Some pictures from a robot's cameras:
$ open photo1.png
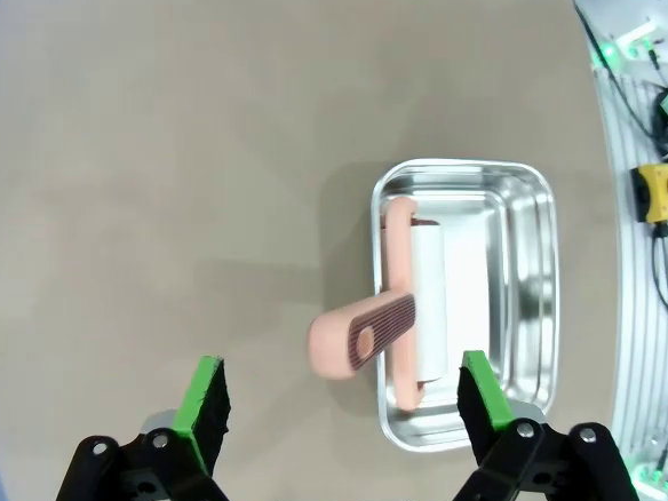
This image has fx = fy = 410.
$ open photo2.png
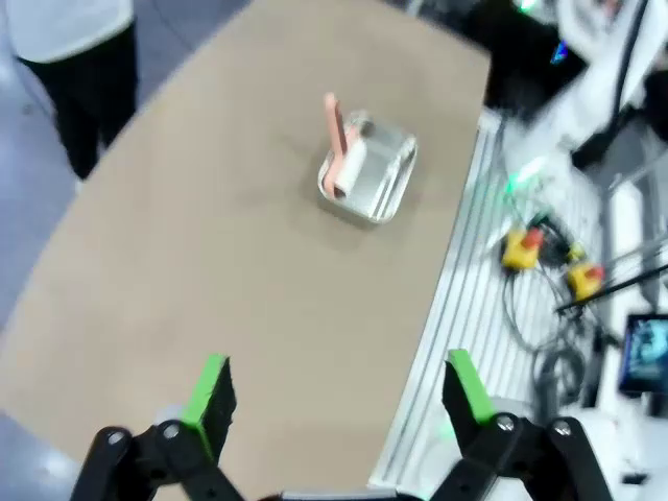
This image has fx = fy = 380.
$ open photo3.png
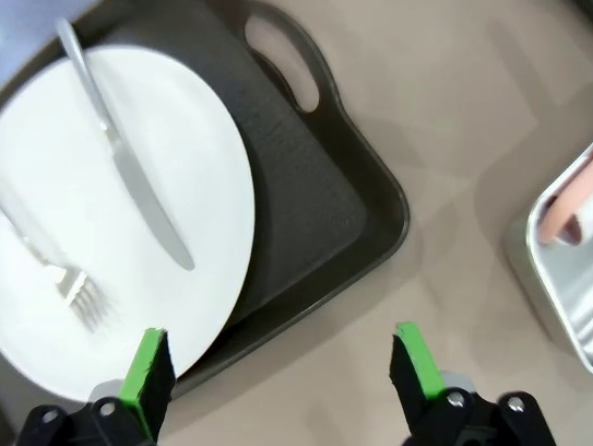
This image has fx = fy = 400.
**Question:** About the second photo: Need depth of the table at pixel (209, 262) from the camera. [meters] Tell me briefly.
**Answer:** Roughly 0.536 m from the viewpoint.

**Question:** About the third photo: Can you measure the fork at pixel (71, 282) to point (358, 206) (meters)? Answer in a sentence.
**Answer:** My estimate is 0.205 m.

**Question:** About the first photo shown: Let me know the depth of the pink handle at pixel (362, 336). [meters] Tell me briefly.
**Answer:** 0.161 m.

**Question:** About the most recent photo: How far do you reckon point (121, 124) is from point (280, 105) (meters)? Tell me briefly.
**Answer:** 0.110 m

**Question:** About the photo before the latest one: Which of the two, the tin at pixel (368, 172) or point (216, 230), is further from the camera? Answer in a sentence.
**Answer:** The tin at pixel (368, 172) is farther.

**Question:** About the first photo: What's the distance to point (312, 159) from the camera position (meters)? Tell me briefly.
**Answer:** Approximately 0.293 m.

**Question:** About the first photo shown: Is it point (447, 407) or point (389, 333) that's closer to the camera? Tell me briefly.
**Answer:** Looks like point (389, 333).

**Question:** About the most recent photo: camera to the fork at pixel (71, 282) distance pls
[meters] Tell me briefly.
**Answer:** Approximately 0.248 m.

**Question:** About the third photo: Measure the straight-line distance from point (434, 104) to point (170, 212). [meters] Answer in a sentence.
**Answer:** I'd say 0.192 m.

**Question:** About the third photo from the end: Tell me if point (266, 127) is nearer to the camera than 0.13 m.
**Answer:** no

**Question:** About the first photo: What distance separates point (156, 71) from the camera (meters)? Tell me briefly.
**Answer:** 0.281 m or so.

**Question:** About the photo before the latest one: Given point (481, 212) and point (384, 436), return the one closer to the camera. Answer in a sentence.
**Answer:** Point (384, 436) sits closer.

